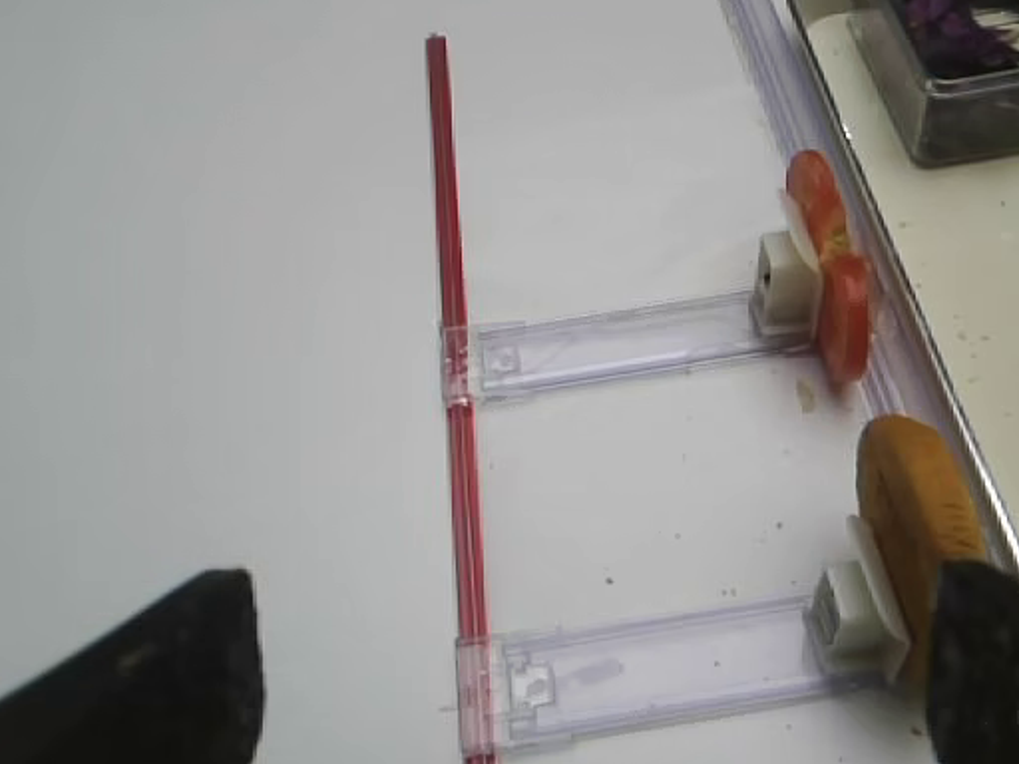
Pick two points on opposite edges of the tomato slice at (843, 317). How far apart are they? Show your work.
Real span ≈ 4.8 cm
Opposite edges: (843, 253), (843, 384)
Apparent span = 384 - 253 = 131 px
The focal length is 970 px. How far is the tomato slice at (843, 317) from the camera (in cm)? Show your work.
Depth = focal length * real span / apparent span = 970 * 4.8 / 131 = 35.5 cm
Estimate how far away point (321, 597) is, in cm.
35.7
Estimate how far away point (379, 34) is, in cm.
54.2
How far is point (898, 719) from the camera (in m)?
0.316
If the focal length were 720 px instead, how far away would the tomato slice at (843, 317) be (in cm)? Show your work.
Depth = focal length * real span / apparent span = 720 * 4.8 / 131 = 26.4 cm
